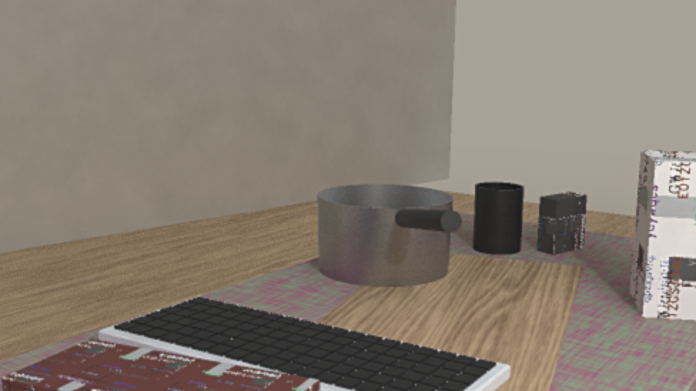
When the box near <673, 234> and the mug near <498, 217> are compared by camera distance, the farther is the mug.
From the lens, the keyboard near <327, 356> is about 74 centimetres away.
In camera coordinates, the spot at pixel <174, 381> has a depth of 63 centimetres.
